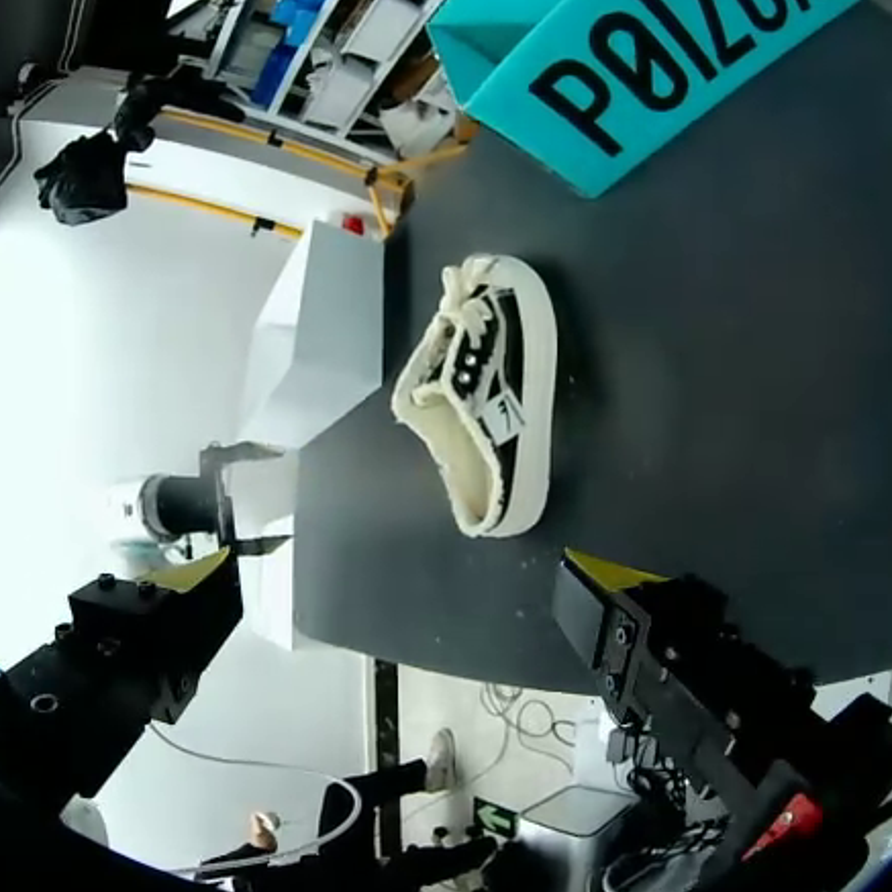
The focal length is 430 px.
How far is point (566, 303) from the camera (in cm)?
35.2
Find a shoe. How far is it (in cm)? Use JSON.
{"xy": [484, 392], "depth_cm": 32.9}
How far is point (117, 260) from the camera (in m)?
1.646
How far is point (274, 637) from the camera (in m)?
1.329
